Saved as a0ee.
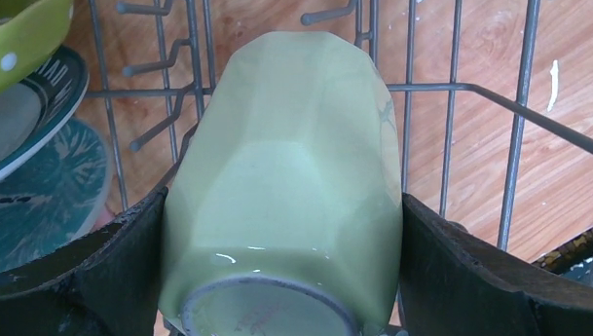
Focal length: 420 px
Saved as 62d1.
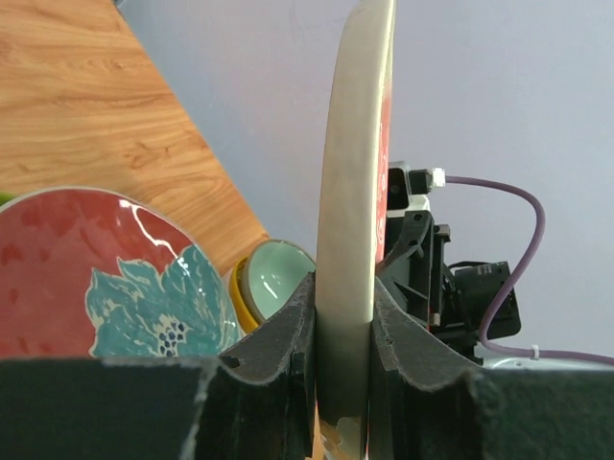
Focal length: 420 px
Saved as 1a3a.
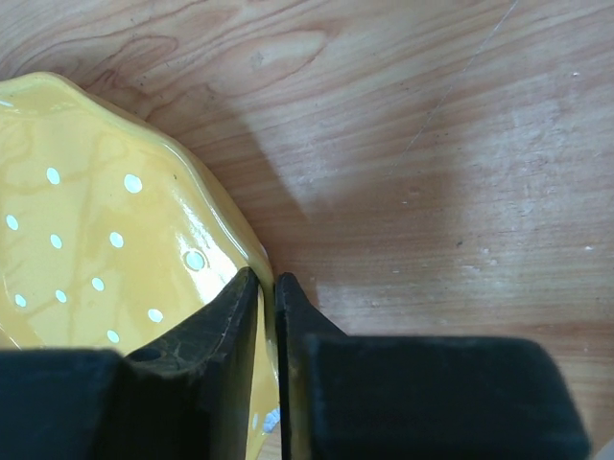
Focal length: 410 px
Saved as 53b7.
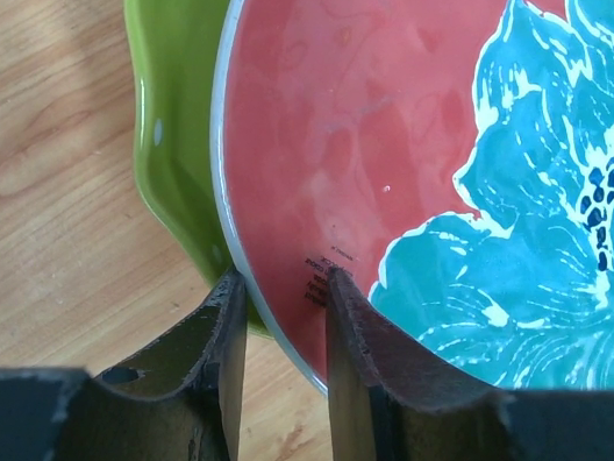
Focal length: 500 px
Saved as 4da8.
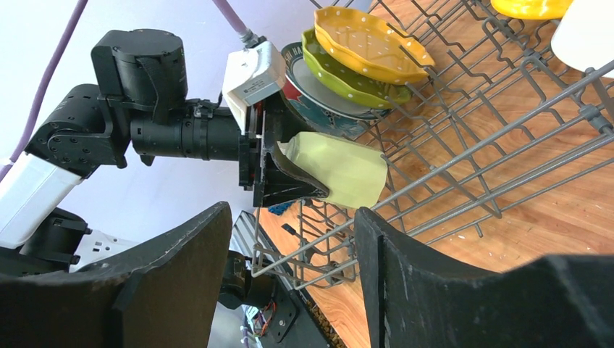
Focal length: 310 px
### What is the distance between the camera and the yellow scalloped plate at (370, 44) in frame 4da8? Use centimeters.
Roughly 46.6 cm from the viewpoint.

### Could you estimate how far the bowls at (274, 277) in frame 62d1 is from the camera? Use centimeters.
Looks like 44.7 cm.

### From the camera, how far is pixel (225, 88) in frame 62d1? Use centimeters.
Estimated at 69.4 cm.

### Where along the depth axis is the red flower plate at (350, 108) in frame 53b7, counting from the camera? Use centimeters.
Its depth is about 14.2 cm.

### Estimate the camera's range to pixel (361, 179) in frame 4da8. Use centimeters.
Pixel (361, 179) in frame 4da8 sits about 35.4 cm away.

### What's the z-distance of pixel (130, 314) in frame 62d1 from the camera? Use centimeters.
It's about 32.9 cm away.

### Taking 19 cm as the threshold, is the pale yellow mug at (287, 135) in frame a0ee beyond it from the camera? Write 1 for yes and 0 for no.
0

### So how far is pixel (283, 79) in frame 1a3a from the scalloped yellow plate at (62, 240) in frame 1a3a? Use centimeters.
My estimate is 12.6 cm.

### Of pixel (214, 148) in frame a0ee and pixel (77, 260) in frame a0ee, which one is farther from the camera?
Looks like pixel (214, 148) in frame a0ee.

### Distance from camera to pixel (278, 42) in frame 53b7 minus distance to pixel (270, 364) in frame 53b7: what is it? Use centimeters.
Something like -8.8 cm.

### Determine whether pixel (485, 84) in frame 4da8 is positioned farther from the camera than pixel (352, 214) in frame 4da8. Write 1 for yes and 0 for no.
0

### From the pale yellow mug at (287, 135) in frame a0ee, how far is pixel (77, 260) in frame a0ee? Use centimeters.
I get 5.8 cm.

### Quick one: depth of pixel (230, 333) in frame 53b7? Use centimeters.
Roughly 10.0 cm from the viewpoint.

